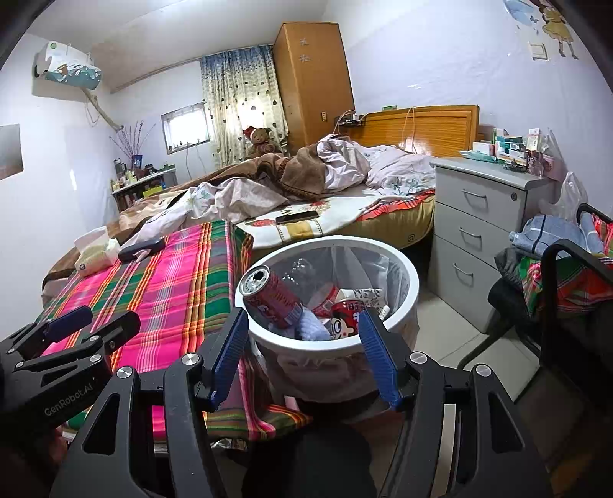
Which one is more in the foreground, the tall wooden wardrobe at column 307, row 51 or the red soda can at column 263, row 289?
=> That's the red soda can.
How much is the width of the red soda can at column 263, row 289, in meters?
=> Approximately 0.045 meters.
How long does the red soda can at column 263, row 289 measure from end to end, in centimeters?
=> It's 9.4 centimeters long.
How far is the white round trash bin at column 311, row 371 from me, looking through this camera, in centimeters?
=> Roughly 21.5 centimeters.
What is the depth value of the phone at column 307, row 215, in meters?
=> Maybe 0.869 meters.
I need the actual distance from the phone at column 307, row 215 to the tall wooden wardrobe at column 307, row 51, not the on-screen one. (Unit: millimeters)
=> approx 1888 millimeters
